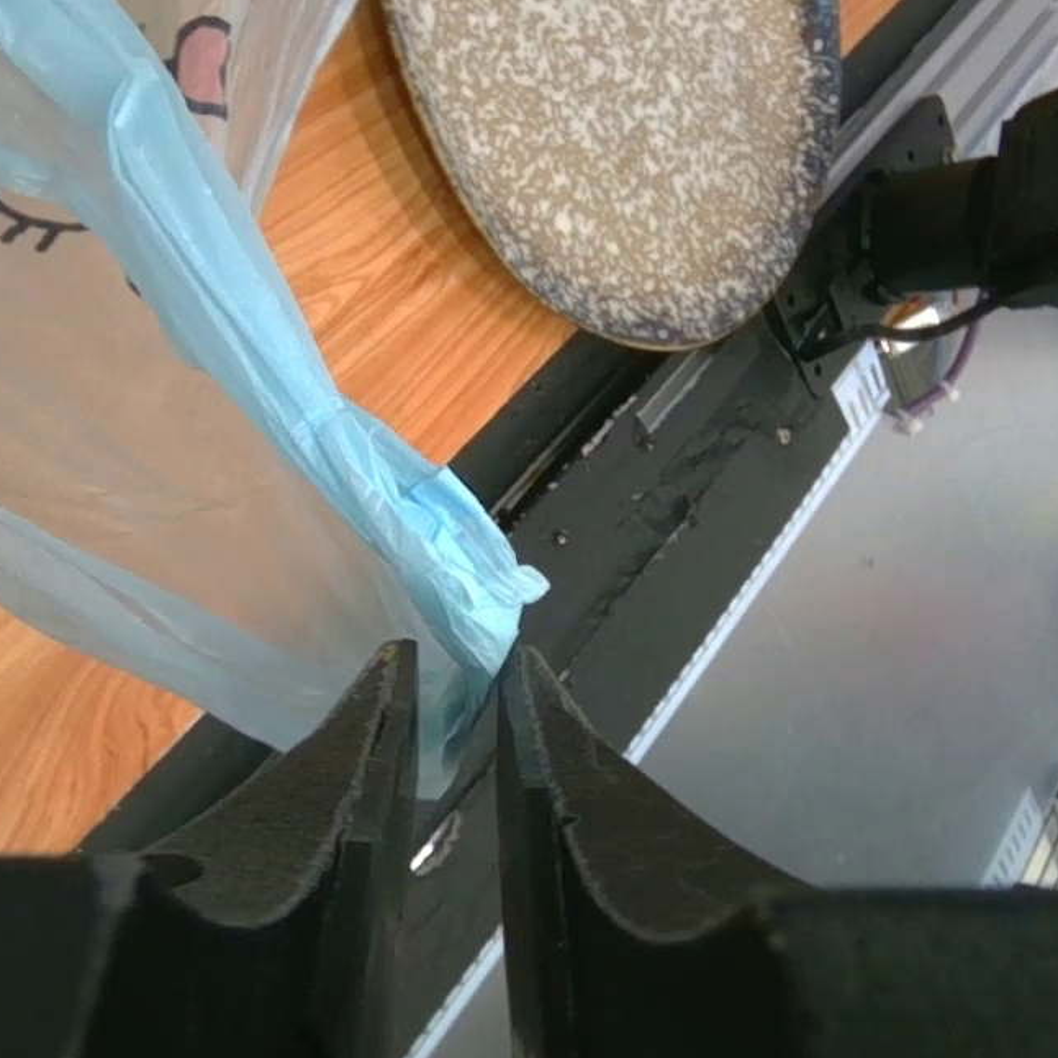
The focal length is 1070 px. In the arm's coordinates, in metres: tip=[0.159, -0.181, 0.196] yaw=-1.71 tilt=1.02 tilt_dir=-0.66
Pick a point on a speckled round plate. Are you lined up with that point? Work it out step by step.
Speckled round plate: pixel (605, 131)
Where the gripper would land if lowered straight down: (456, 669)
Gap right in the image ≈ 0.218 m
Gap up in the image ≈ 0.168 m
Image right, in the arm's axes = (cos(yaw), sin(yaw)) = (cos(-1.71), sin(-1.71)) = (-0.139, -0.990)
Image up, in the arm's axes = (-sin(yaw), cos(yaw)) = (0.990, -0.139)
Move = gap right × image right + gap up × image up = 0.218 × (-0.139, -0.990) + 0.168 × (0.990, -0.139) = (0.136, -0.239) m
New position = tip + move = (0.159, -0.181) + (0.136, -0.239) = (0.295, -0.420) m
Length of the move = √(0.136² + (-0.239)²) = 0.275 m
Lined up (within 0.02 m)? 0.275 ≥ 0.02, so no
